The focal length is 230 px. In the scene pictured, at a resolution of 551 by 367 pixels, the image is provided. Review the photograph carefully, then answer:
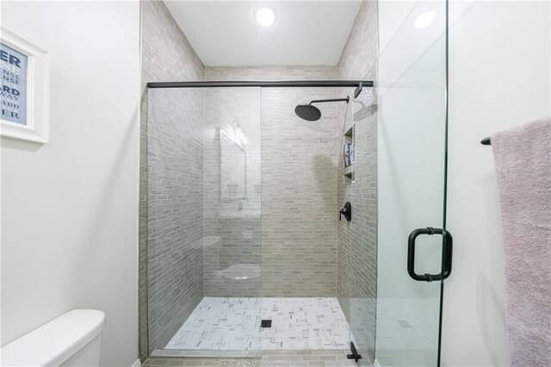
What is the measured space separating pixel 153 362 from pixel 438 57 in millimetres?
2395

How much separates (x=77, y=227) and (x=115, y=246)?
0.98 feet

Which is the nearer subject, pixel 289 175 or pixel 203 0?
pixel 203 0

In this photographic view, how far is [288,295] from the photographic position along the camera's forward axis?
266 cm

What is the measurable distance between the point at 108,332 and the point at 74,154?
1011 millimetres

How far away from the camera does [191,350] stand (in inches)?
67.7

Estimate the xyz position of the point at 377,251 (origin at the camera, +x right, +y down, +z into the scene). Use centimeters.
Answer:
(66, 44, 146)

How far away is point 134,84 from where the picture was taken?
153cm

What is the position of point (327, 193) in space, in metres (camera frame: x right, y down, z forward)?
(0.62, 0.12, 2.70)

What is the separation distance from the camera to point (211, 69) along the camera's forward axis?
287 centimetres

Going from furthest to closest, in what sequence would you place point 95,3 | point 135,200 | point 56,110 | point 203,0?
point 203,0 > point 135,200 > point 95,3 > point 56,110

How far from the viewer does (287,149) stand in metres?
2.71

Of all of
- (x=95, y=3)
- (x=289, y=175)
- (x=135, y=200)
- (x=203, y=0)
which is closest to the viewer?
(x=95, y=3)

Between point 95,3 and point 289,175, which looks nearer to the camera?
point 95,3

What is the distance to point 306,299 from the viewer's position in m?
2.63

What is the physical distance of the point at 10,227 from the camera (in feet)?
2.66

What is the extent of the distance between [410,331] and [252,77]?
2828mm

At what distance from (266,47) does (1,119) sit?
225 cm

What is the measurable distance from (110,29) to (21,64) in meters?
0.63

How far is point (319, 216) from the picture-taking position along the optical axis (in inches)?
106

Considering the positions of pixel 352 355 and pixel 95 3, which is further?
pixel 352 355

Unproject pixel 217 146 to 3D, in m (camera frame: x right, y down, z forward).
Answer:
(-0.49, -0.31, 1.89)

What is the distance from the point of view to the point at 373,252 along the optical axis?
1.52 metres
